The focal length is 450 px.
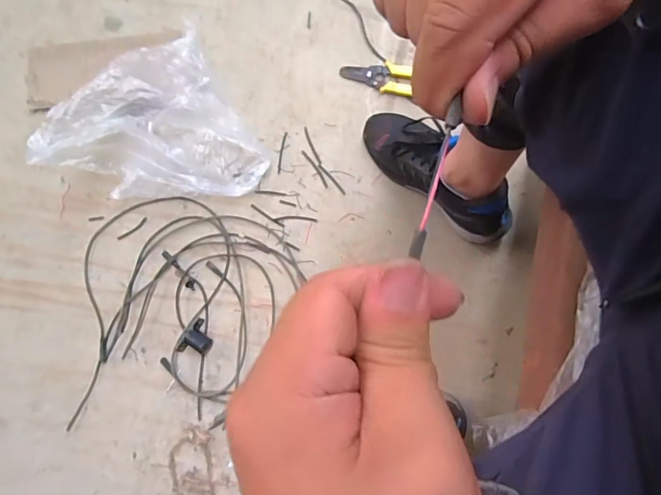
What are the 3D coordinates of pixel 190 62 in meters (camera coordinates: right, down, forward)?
(-0.228, -0.300, 0.725)

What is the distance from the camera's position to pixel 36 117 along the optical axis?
796 mm

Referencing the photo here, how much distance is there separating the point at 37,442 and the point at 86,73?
0.635 meters

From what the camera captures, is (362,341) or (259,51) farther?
(259,51)

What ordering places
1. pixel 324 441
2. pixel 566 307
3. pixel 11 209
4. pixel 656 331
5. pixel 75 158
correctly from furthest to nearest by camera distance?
pixel 11 209
pixel 75 158
pixel 566 307
pixel 656 331
pixel 324 441

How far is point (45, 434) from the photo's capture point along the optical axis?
70.3cm

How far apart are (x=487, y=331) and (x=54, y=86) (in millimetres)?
869

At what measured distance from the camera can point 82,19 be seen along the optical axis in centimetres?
82.7

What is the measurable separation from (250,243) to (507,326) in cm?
44.2

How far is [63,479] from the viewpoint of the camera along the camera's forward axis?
0.686m

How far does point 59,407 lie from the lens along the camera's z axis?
0.711 metres

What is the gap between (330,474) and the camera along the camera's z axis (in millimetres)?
106

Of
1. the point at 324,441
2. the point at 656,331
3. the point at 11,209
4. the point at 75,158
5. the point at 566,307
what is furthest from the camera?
the point at 11,209

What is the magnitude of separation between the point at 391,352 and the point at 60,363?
0.765 metres

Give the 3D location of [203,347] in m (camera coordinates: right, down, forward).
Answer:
(-0.197, 0.156, 0.692)

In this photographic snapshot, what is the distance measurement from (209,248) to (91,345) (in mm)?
243

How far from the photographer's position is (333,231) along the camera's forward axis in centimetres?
73.6

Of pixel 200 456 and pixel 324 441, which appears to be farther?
pixel 200 456

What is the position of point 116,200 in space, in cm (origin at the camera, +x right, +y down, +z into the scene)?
(-36.2, -7.9, 75.3)

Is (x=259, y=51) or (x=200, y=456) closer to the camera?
(x=200, y=456)

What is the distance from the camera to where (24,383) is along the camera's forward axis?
719 mm

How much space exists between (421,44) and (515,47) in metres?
0.030

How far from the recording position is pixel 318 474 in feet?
0.345
